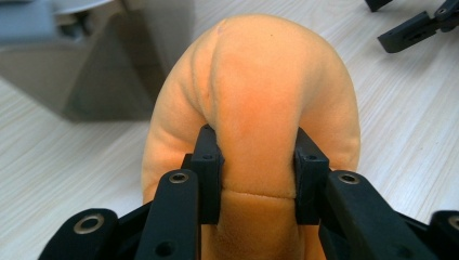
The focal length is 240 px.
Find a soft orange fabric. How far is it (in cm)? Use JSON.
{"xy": [259, 83], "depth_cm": 8.5}
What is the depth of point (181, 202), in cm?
6.1
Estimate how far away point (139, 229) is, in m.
0.07
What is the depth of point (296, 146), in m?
0.09
